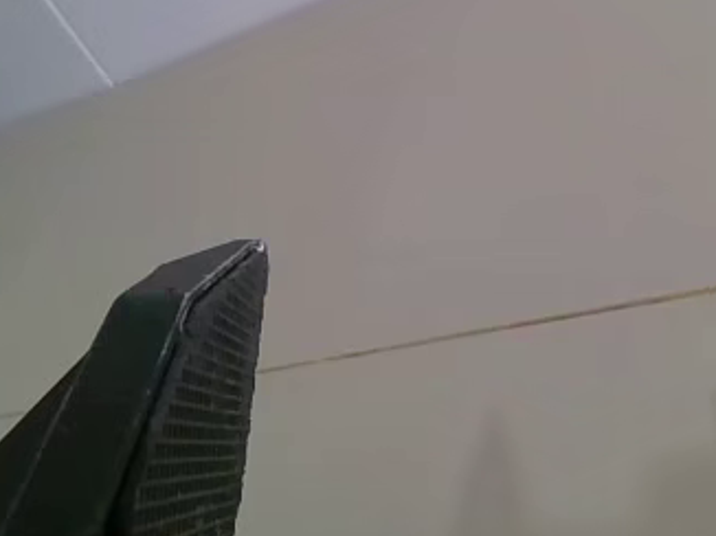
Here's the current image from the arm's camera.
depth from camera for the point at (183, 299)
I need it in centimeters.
7.9 cm
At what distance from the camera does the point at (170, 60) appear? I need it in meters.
0.820 m
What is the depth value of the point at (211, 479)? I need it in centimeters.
8.1 cm
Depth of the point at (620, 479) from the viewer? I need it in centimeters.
21.5 cm
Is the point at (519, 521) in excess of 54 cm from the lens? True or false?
false
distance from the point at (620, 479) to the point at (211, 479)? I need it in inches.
6.2 in
